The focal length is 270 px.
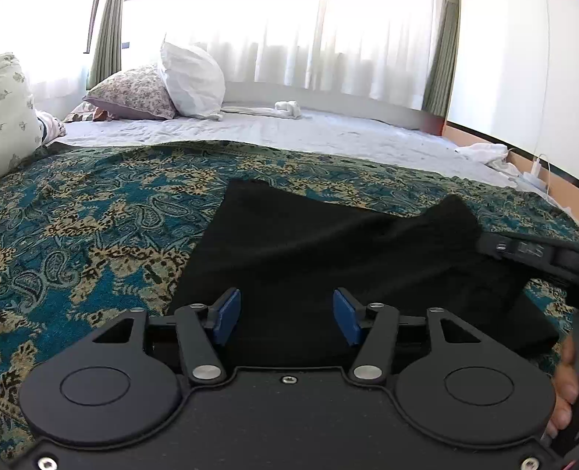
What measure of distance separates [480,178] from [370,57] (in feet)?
4.01

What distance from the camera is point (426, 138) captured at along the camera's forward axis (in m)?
1.30

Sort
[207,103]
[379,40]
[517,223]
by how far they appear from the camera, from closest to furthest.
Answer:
[517,223], [207,103], [379,40]

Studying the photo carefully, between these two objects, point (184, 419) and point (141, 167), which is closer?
point (184, 419)

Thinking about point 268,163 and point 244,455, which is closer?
point 244,455

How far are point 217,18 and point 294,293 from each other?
70.62 inches

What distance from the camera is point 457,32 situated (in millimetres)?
1213

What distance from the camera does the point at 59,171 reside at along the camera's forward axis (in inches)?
14.95

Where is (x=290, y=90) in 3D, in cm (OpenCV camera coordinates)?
(0.8, -89.0, 153.5)

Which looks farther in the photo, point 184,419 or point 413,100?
point 413,100

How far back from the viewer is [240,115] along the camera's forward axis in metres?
1.10

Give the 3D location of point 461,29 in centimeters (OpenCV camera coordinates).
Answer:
(115.6, -136.5, 116.4)

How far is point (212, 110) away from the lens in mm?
985

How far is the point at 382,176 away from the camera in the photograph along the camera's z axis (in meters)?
0.55

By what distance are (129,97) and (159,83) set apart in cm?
14.0

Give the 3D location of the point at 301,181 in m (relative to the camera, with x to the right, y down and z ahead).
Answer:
(0.019, -0.088, 0.447)

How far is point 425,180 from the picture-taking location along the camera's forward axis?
23.18 inches

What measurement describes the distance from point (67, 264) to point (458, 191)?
28.83 inches

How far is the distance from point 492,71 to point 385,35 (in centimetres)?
74.2

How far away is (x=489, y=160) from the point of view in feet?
3.10

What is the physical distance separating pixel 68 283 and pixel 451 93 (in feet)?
6.70

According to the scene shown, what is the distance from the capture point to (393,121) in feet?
5.50

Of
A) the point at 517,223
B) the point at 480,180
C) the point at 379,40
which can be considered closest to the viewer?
the point at 517,223
